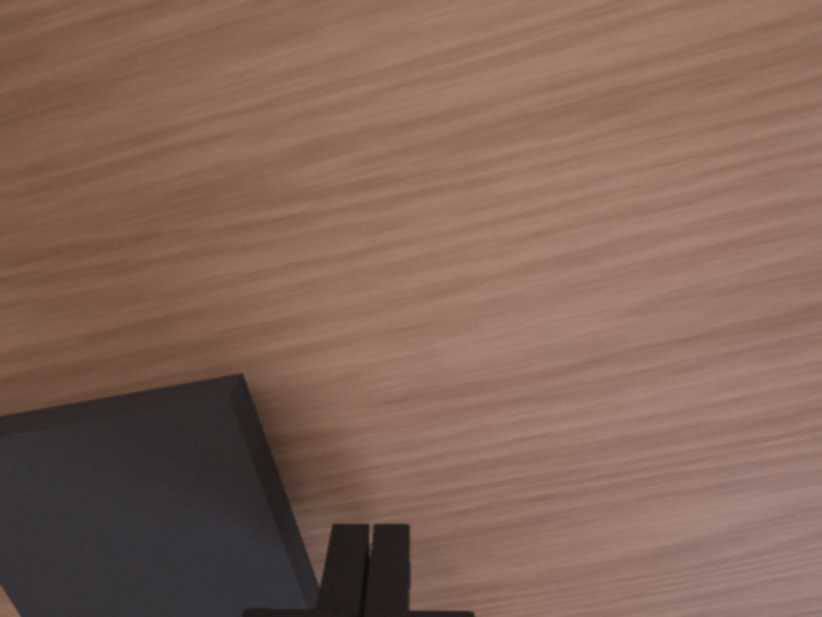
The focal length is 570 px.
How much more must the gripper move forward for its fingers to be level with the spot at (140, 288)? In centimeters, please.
Approximately 0.9 centimeters.

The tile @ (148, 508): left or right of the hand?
Left.

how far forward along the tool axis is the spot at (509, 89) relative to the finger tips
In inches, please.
Approximately 0.3 inches.

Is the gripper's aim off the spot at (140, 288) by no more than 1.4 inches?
No.

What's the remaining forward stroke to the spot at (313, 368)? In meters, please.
Approximately 0.009 meters.

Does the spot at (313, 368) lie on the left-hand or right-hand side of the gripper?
Left.

